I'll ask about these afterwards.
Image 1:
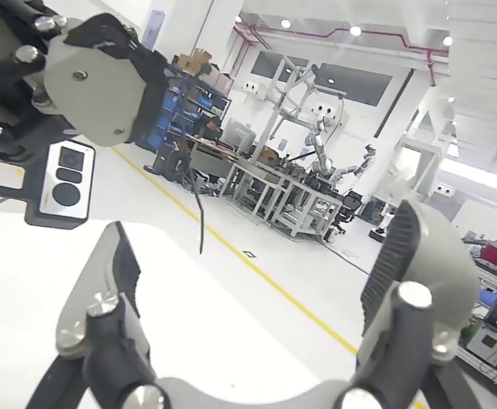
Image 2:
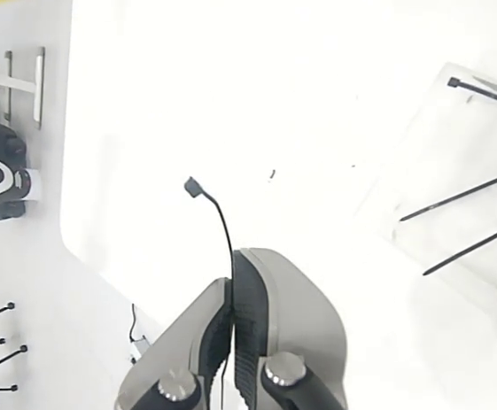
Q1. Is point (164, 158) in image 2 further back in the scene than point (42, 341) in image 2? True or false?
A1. false

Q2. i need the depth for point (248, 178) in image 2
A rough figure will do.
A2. 37 centimetres

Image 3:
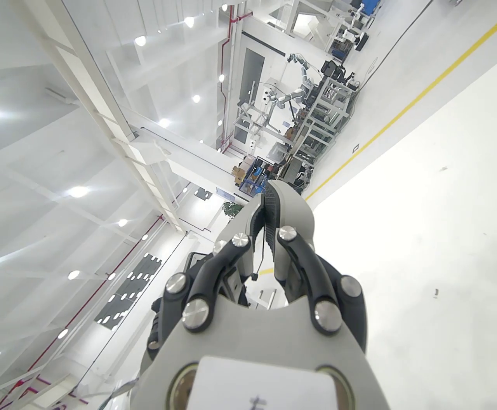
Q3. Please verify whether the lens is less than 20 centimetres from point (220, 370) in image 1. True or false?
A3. false

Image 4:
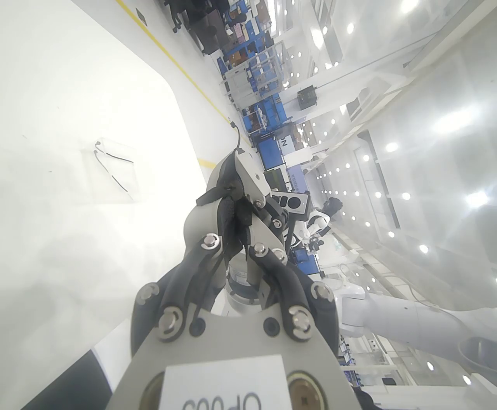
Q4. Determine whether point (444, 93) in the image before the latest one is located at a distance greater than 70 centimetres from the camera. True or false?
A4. true

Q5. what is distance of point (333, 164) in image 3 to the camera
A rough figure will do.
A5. 312 centimetres

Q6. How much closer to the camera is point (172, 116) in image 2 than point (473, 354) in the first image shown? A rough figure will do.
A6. 209 centimetres

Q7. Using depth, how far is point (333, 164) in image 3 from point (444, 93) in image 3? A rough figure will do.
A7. 173 centimetres

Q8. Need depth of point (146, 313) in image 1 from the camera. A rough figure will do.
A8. 50 centimetres

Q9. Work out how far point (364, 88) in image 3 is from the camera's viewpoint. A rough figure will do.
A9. 366 centimetres

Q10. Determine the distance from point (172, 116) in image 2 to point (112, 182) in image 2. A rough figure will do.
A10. 16 centimetres

